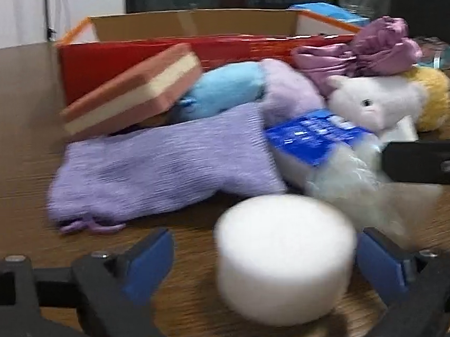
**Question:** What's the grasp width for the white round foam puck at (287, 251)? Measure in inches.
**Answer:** 2.0 in

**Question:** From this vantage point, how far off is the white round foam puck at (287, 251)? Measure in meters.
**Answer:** 0.138 m

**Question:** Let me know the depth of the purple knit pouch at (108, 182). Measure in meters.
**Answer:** 0.218 m

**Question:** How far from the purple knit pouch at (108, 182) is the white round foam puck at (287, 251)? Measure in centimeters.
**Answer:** 12.9 cm

